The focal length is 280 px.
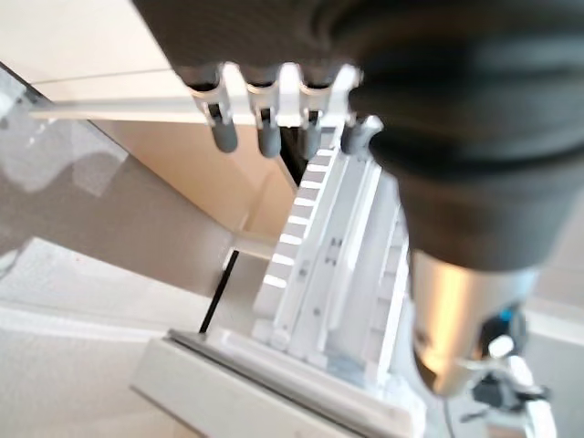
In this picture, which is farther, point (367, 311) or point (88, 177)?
point (88, 177)

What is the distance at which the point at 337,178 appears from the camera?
1.141 feet

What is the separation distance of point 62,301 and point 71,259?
0.11 m

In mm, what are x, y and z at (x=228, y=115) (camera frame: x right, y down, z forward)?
(-34, -59, 141)

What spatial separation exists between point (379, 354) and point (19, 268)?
2.631 feet

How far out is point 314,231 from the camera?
0.33 metres

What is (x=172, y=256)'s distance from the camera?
1.03 metres

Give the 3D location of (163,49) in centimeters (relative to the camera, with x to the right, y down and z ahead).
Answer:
(-3.4, -4.8, 7.4)

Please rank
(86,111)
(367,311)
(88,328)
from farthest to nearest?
(88,328) > (86,111) > (367,311)

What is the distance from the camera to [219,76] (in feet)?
0.35

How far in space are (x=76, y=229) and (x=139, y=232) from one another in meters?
0.17

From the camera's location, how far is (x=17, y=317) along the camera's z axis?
0.65 meters

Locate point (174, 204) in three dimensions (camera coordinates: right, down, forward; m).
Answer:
(-0.425, -0.104, 0.989)

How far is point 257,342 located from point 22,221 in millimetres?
699

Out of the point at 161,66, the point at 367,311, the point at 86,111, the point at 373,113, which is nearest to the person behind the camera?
the point at 373,113

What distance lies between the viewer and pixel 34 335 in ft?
2.24

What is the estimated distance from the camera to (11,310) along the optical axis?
2.080 ft

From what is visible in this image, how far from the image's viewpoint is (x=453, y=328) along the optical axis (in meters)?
0.11

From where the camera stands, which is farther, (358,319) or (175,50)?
(358,319)

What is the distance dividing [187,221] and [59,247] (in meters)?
0.40

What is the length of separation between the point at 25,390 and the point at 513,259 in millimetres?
1005

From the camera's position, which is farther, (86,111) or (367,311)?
(86,111)

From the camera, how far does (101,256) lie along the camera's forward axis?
798 mm
